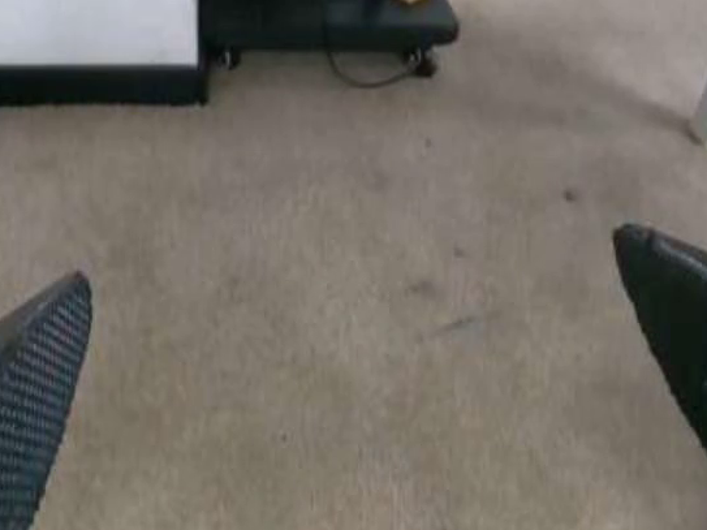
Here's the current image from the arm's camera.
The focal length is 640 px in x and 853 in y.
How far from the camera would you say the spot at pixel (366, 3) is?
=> ~1015 mm
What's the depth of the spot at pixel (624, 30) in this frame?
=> ~1253 mm
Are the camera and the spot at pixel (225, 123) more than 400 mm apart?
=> yes
